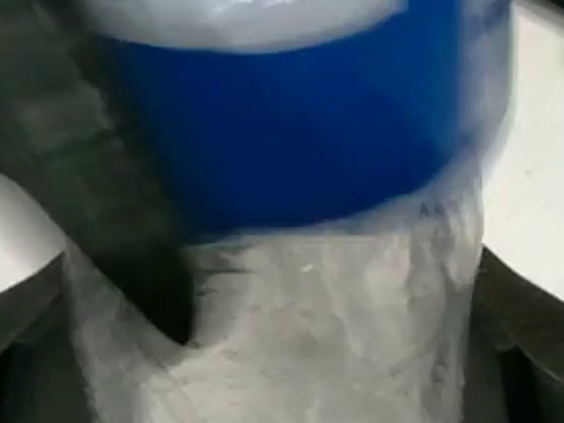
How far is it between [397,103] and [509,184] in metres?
0.416

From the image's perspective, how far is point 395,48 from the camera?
0.068 metres

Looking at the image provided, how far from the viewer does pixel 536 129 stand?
1.550 ft

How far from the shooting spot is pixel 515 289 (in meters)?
0.100

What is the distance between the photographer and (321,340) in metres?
0.088

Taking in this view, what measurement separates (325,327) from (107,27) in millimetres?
40

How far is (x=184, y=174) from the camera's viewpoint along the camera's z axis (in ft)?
0.242

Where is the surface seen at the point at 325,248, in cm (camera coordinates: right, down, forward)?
(0.4, 0.4, 8.2)

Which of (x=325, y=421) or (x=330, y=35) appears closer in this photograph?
(x=330, y=35)

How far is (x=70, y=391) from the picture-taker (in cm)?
10.2

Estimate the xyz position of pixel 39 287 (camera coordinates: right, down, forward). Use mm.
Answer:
(-31, 10, 108)

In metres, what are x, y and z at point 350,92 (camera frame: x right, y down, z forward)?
(0.006, -0.010, 0.069)

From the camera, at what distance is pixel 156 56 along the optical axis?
0.215ft

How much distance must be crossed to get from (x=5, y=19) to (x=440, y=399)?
70 mm

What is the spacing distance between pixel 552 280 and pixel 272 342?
1.241ft

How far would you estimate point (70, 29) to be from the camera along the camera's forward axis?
0.178 ft

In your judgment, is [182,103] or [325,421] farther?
[325,421]

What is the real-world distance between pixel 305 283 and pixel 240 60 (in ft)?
0.090

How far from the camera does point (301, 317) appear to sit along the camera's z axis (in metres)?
0.086

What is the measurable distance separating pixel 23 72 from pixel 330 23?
0.025 meters
